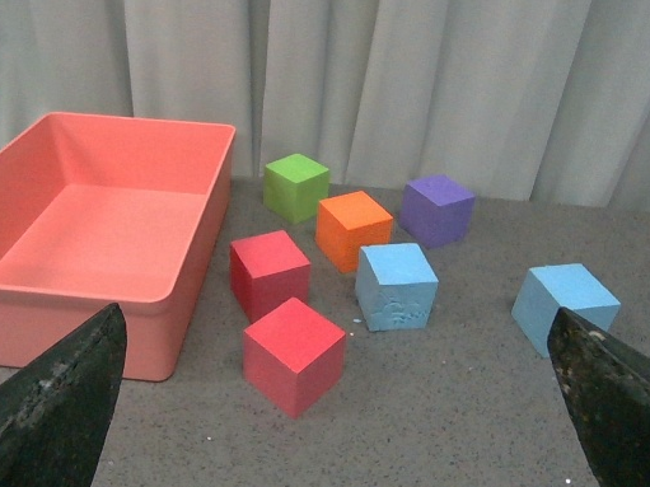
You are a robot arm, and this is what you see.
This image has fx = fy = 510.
Can you tell me the distance from the gripper's fingers to the blue block at pixel x=569, y=285, in cm? A rough figure will do.
45
